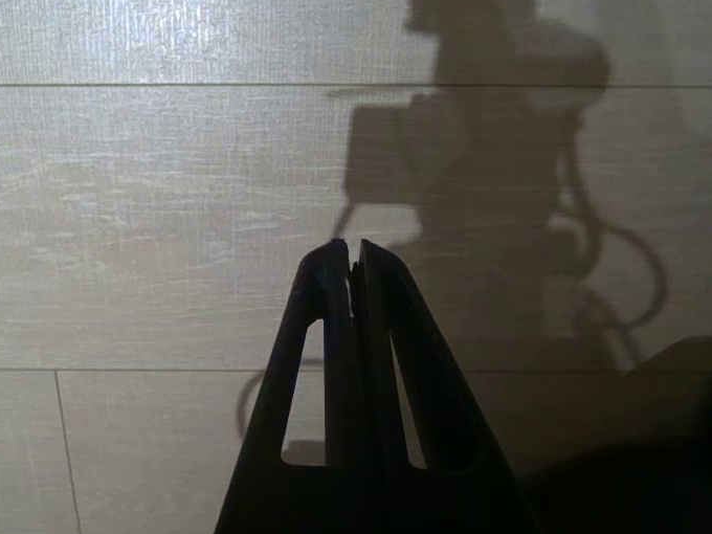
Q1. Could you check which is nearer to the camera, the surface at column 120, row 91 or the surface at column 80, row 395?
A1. the surface at column 120, row 91

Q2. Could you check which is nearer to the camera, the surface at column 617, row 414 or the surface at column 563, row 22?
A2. the surface at column 563, row 22

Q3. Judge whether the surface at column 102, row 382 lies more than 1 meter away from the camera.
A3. no

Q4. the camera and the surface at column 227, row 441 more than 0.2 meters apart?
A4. yes

